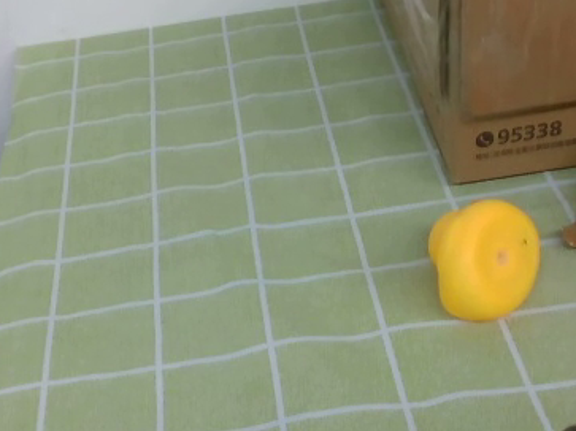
(1) which is deeper pixel 410,390 or pixel 300,260
Solution: pixel 300,260
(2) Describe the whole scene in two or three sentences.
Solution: A green cloth with a grid of white lines covers a flat surface. A rounded, glossy yellow object lies on the right side, near a brown box in the upper right corner. A bit of a pale wall or surface shows along the top left.
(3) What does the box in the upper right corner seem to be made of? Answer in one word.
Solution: Cardboard
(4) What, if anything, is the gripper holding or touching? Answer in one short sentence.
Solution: No gripper holding or touching anything can be seen.
